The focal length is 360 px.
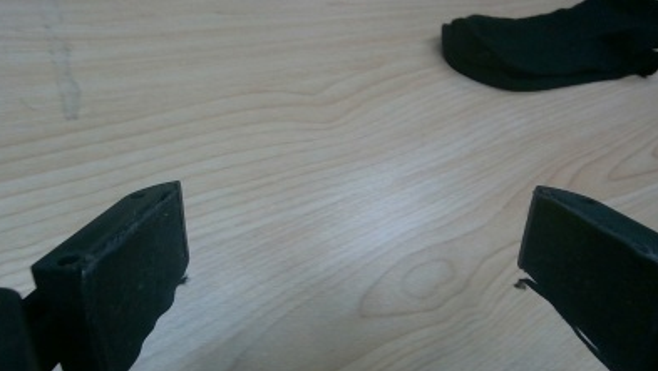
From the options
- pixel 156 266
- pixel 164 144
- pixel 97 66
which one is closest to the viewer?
pixel 156 266

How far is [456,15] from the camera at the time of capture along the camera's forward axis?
0.319 metres

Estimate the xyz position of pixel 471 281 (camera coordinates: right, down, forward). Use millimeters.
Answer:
(56, 38, 143)

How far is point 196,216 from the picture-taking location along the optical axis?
143 mm

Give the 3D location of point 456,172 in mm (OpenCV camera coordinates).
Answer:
(64, -6, 184)

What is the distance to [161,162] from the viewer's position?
15.8cm

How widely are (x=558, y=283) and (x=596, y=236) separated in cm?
1.6

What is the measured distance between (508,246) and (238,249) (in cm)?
11.3

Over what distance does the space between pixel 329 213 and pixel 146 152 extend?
3.40 inches

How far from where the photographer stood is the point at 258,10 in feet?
0.883

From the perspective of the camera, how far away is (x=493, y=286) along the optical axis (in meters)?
0.143

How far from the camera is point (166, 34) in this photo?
0.229 m

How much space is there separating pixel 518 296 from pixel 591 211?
76 millimetres

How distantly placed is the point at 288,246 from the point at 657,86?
322mm

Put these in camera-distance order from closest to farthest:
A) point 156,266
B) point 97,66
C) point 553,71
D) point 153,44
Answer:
1. point 156,266
2. point 97,66
3. point 153,44
4. point 553,71

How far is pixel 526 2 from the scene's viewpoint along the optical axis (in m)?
0.371

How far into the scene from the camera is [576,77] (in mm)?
269

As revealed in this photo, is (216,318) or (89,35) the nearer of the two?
(216,318)

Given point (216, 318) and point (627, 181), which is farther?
point (627, 181)

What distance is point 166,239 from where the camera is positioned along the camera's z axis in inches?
3.23

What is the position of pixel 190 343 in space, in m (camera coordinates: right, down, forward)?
(-0.044, 0.050, 0.112)

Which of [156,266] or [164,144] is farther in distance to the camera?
[164,144]

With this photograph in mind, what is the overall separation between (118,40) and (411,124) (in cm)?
18.2
